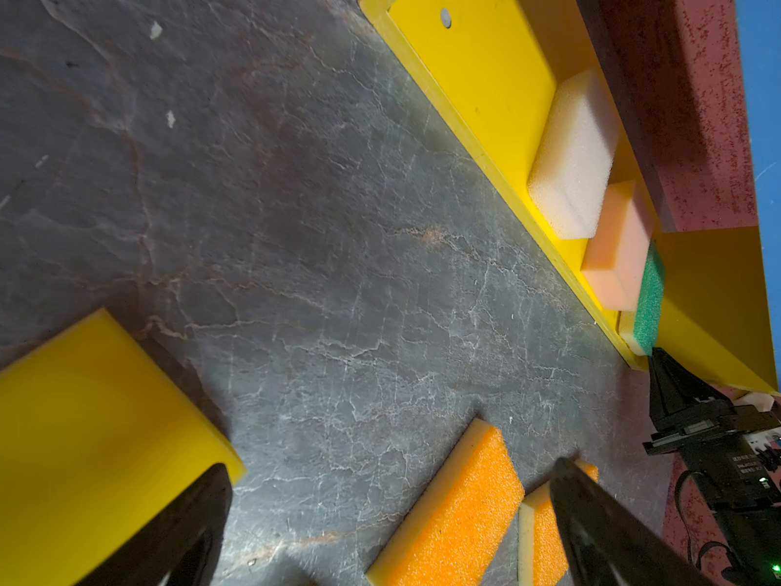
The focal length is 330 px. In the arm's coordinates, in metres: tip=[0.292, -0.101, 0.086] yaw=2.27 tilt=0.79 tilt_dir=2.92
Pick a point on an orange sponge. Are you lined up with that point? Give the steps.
Orange sponge: pixel (441, 548)
Where the gripper would land, going straight down: (283, 404)
Error right in the image ≈ 0.085 m
Error up in the image ≈ -0.094 m
Image right, in the arm's axes = (cos(yaw), sin(yaw)) = (cos(2.27), sin(2.27)) = (-0.644, 0.765)
Image up, in the arm's axes = (-sin(yaw), cos(yaw)) = (-0.765, -0.644)
Move = error right * image right + error up * image up = 0.085 * (-0.644, 0.765) + (-0.094) * (-0.765, -0.644) = (0.017, 0.126) m
New position = tip + move = (0.292, -0.101) + (0.017, 0.126) = (0.309, 0.025) m
Distance to move = sqrt(0.017^2 + 0.126^2) = 0.127 m
Lined up (within 0.02 m)? 0.127 >= 0.02, so no
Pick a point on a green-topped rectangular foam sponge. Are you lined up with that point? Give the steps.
Green-topped rectangular foam sponge: pixel (636, 322)
Where the gripper would land, going straight down: (283, 404)
Error right in the image ≈ 0.388 m
Error up in the image ≈ 0.009 m
Image right, in the arm's axes = (cos(yaw), sin(yaw)) = (cos(2.27), sin(2.27)) = (-0.644, 0.765)
Image up, in the arm's axes = (-sin(yaw), cos(yaw)) = (-0.765, -0.644)
Move = error right * image right + error up * image up = 0.388 * (-0.644, 0.765) + 0.009 * (-0.765, -0.644) = (-0.257, 0.291) m
New position = tip + move = (0.292, -0.101) + (-0.257, 0.291) = (0.035, 0.190) m
Distance to move = sqrt((-0.257)^2 + 0.291^2) = 0.388 m
Lined up (within 0.02 m)? 0.388 >= 0.02, so no
